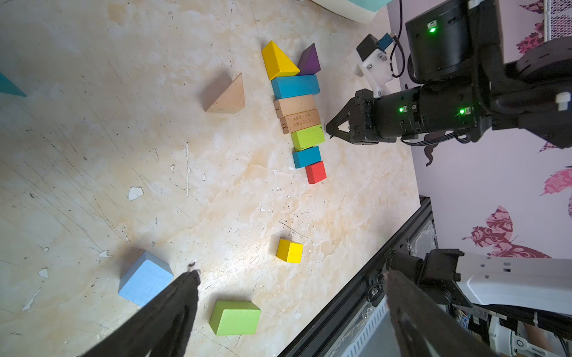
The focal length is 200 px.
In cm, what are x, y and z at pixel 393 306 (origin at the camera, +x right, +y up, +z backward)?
(4.7, -5.7, -8.9)

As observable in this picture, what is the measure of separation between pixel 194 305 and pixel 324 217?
28.5 centimetres

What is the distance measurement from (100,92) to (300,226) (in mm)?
283

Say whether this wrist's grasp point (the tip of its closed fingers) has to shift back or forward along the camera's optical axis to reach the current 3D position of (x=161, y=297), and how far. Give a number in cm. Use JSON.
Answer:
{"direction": "back", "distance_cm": 1.8}

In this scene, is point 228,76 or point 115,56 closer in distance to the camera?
point 115,56

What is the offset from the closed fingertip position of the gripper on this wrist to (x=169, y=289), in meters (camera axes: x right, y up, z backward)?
(-0.049, 0.005, 0.013)

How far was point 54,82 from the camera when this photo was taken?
16.8 centimetres

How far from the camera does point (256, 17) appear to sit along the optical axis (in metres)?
0.30

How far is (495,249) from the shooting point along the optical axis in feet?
1.89

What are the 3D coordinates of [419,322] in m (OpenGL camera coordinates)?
(0.047, -0.051, -0.071)

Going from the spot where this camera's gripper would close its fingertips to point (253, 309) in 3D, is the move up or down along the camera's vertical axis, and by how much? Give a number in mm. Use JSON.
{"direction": "down", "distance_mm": 106}

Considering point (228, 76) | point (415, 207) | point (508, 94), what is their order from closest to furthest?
1. point (508, 94)
2. point (228, 76)
3. point (415, 207)

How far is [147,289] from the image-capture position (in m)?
0.17

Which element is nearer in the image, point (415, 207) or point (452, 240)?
point (415, 207)

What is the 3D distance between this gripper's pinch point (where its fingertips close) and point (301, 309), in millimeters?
268

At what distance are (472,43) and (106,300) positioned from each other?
16.34 inches

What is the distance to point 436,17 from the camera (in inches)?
7.82

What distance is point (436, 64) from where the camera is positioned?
0.694 ft

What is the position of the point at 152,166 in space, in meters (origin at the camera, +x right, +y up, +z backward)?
(-0.139, 0.004, -0.207)

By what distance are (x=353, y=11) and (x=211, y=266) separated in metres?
0.50

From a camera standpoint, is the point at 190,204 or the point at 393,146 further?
the point at 393,146

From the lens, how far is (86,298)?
17.2 cm

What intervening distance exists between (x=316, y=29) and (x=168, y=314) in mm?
436

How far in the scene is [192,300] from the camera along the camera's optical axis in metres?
0.10

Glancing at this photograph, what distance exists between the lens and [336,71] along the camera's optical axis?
0.41 m

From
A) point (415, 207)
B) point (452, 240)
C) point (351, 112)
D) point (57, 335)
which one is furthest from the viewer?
point (452, 240)
